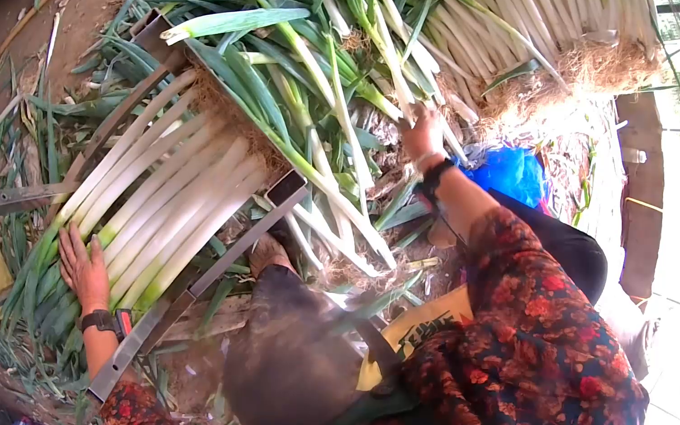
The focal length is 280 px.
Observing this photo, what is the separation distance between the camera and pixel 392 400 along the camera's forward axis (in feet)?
0.701

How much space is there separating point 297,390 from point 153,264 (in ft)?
1.049

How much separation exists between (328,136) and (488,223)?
381 millimetres

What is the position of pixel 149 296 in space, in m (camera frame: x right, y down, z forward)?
(-0.313, 0.135, 0.363)

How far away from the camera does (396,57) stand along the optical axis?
523mm

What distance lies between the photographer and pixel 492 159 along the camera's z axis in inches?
26.28

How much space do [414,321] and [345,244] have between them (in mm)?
256

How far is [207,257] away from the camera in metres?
0.559

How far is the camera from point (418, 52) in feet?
1.747

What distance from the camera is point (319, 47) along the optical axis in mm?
508

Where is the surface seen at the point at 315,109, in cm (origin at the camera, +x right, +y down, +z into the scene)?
(-5.1, -21.7, 56.0)

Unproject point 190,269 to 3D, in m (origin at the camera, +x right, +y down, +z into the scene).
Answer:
(-0.337, 0.127, 0.552)

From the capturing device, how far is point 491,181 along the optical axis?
63.3 cm

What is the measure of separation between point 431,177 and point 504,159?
0.383 metres

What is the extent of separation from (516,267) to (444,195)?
0.193m

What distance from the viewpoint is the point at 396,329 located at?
405 mm

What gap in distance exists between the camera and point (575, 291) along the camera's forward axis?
0.178 m
